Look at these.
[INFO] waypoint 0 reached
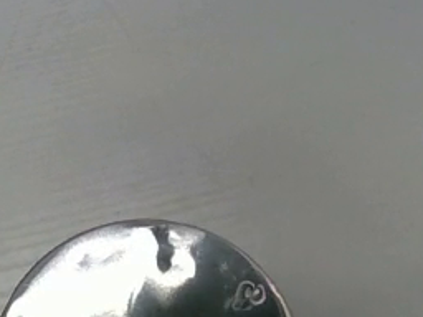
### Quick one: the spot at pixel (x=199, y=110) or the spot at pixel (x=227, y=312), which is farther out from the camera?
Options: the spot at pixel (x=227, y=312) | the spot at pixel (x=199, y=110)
the spot at pixel (x=199, y=110)

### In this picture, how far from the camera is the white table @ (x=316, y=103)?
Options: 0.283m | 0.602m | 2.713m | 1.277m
0.283m

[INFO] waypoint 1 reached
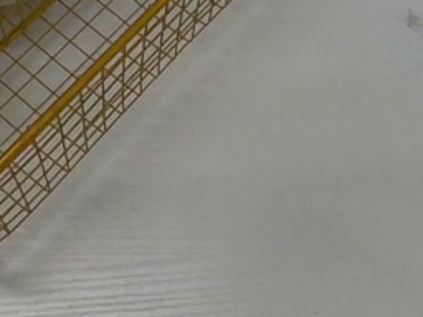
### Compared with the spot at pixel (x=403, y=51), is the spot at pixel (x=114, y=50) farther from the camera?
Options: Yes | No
No

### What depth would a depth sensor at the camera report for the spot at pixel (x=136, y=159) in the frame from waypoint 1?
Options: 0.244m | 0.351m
0.351m

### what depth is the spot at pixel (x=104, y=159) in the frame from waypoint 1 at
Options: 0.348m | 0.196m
0.348m

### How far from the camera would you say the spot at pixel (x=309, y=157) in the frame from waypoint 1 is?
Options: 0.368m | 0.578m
0.368m

